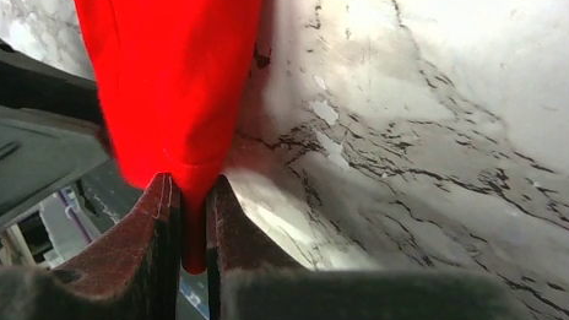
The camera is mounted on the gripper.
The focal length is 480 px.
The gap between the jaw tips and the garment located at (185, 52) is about 5 cm.
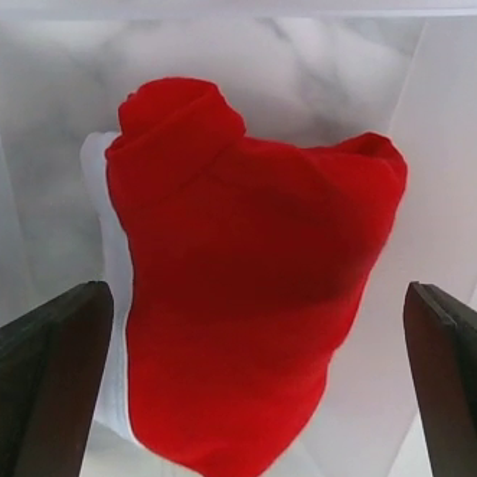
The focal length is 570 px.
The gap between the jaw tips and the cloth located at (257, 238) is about 2 cm.
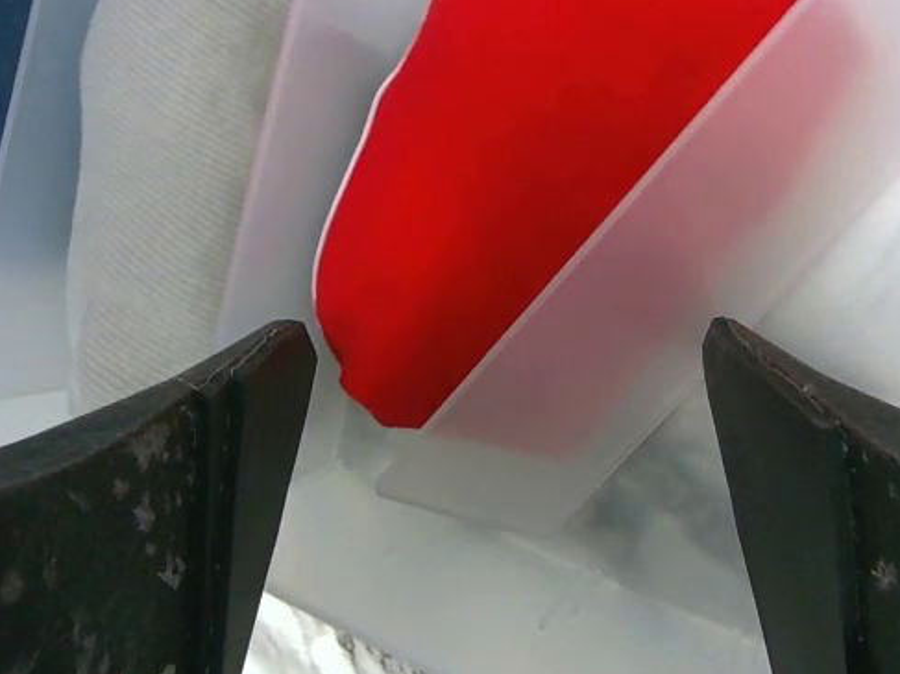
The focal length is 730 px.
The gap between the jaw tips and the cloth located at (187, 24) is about 10 cm.
